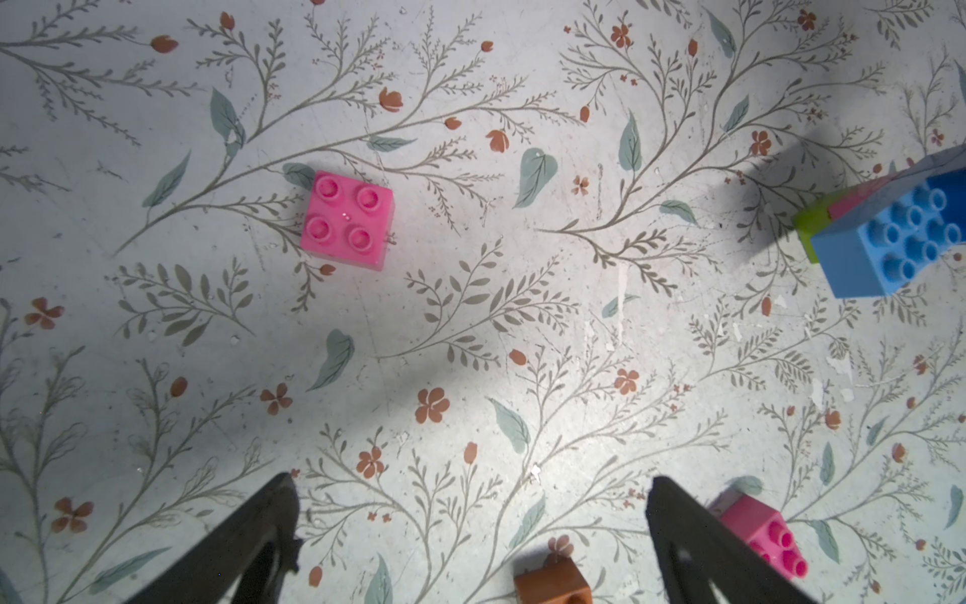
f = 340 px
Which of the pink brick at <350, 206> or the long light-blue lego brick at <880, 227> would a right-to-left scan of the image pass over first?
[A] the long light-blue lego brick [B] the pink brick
A
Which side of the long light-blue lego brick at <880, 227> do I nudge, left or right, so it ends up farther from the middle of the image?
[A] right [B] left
B
